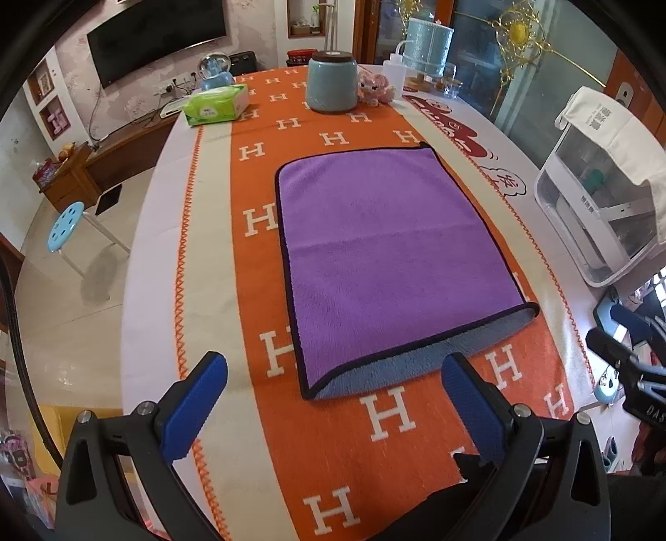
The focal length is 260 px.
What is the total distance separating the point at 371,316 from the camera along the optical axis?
26.0 centimetres

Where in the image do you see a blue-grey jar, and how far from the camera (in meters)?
[333, 83], 0.407 meters

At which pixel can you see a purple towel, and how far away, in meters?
(382, 249), 0.299 meters

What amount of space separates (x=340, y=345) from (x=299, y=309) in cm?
5.6

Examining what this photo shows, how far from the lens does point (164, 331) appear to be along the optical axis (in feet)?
0.810

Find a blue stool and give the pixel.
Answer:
(67, 227)

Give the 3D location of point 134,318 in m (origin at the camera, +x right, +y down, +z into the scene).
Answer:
(-0.249, 0.047, 0.251)

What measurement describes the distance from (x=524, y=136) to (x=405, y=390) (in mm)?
879

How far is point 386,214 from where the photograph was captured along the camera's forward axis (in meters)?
0.325

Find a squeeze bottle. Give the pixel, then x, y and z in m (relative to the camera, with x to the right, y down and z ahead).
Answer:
(393, 76), at (0.158, -0.522, 0.481)

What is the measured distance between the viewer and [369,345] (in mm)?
245

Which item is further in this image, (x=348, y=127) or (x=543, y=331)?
(x=348, y=127)

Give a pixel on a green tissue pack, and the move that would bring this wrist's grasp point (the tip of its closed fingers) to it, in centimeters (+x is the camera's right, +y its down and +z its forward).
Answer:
(216,105), offset (-25.2, -42.1, 29.1)

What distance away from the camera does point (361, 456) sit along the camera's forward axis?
0.650 feet

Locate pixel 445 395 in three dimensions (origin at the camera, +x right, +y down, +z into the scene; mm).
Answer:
(116, 115, 225)

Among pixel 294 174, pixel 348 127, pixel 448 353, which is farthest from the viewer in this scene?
pixel 348 127

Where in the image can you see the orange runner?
(341, 436)

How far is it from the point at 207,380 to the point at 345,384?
14.9 centimetres

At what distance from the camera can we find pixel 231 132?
1.437ft

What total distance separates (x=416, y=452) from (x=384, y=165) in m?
0.393

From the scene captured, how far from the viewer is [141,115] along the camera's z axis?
1363 mm

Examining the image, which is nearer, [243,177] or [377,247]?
[377,247]

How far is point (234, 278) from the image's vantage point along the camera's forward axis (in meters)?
0.281
